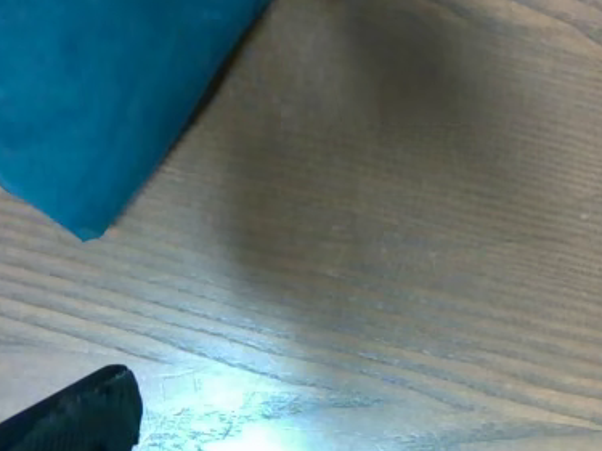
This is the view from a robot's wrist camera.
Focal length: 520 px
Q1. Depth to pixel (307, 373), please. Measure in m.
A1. Roughly 0.229 m from the viewpoint.

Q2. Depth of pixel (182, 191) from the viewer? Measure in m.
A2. The camera is 0.236 m from pixel (182, 191).

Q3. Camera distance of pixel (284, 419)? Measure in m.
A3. Around 0.228 m.

